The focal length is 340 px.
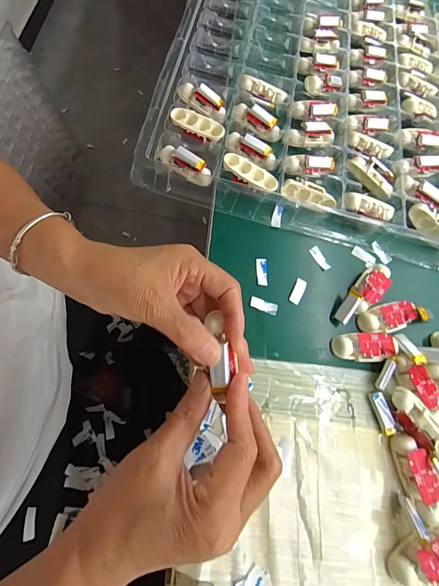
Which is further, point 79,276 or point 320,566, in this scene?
point 320,566

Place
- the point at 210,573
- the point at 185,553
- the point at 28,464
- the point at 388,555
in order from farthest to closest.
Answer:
the point at 28,464 > the point at 388,555 > the point at 210,573 > the point at 185,553

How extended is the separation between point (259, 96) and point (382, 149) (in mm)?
164

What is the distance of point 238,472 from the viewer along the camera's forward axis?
229mm

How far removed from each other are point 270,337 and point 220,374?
11.0 cm

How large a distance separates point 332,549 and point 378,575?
40mm

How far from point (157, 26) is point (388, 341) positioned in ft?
5.521

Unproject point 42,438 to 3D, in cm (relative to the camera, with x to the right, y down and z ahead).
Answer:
(-18.5, 13.9, 38.1)

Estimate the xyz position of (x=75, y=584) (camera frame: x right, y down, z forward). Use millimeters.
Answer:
(-83, 155, 230)

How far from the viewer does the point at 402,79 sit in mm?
425

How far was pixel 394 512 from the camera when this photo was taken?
1.147 feet

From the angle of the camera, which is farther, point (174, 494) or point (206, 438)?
point (206, 438)

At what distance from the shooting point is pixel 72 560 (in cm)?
23.2

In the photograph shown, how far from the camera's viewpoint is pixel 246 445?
0.234 metres

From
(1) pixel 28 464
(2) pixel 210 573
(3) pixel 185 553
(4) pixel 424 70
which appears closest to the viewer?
(3) pixel 185 553

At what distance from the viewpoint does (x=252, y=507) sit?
24.4 centimetres

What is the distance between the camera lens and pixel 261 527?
32.1cm

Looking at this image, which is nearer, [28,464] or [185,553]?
[185,553]

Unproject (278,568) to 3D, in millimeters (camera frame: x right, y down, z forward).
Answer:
(41, 196, 318)

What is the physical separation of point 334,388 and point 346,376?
0.018 meters

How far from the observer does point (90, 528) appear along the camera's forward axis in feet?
0.765

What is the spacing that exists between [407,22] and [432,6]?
5.3 centimetres

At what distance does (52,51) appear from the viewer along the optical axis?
115.6 cm
